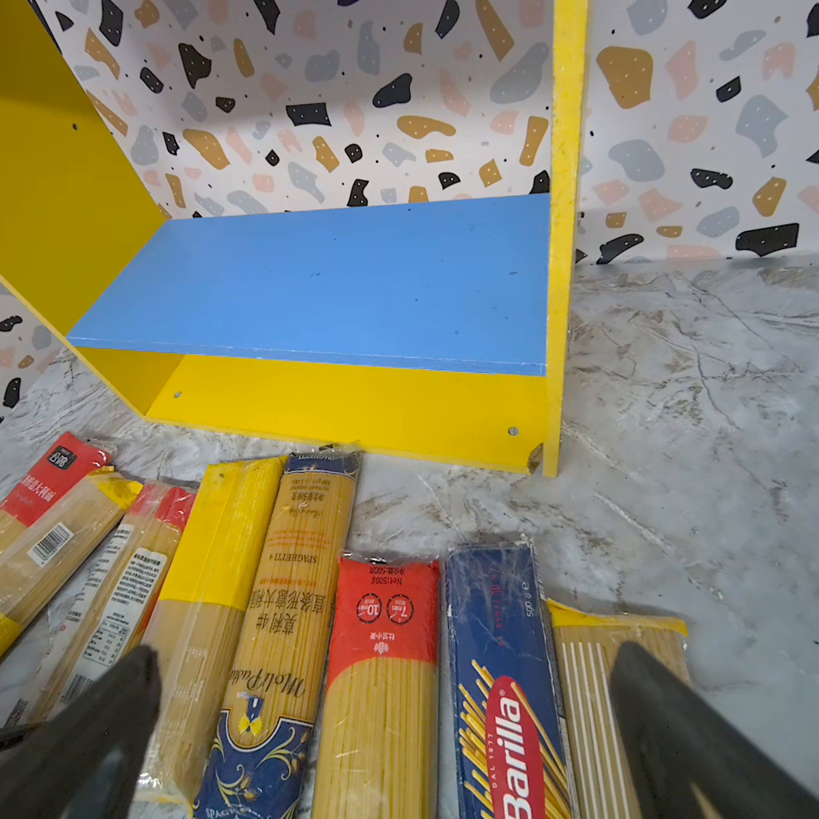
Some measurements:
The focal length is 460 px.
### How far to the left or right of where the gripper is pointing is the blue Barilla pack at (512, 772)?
Right by 7.6 centimetres

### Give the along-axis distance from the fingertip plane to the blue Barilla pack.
~8.7 centimetres

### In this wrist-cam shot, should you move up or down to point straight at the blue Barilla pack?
Down

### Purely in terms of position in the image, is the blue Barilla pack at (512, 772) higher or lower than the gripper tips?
Lower

